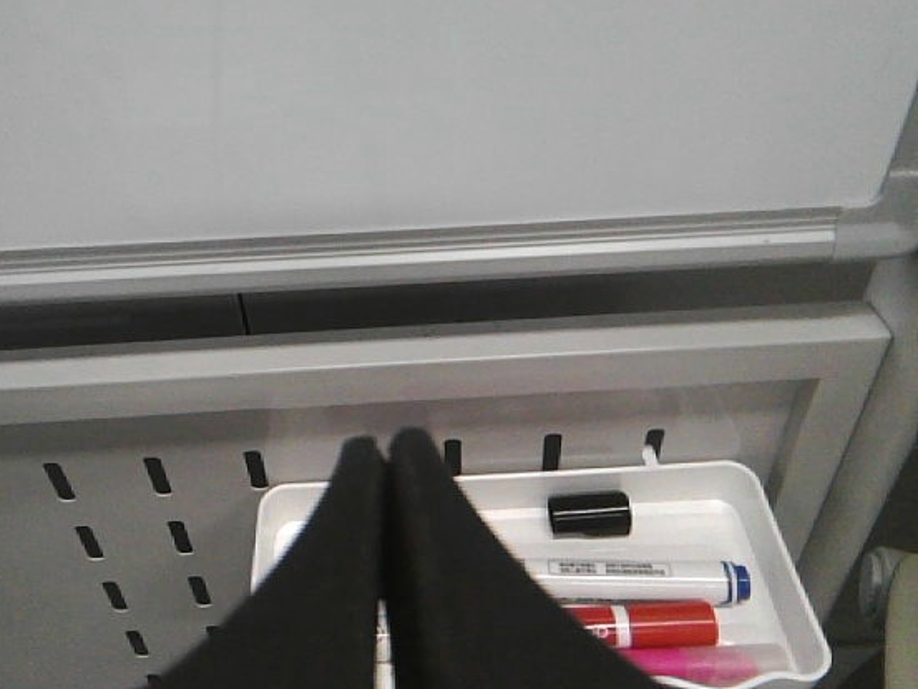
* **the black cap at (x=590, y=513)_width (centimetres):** 2
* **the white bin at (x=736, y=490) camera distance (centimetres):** 33
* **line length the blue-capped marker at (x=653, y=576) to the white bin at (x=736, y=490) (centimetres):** 5
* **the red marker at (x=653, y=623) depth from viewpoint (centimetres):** 30
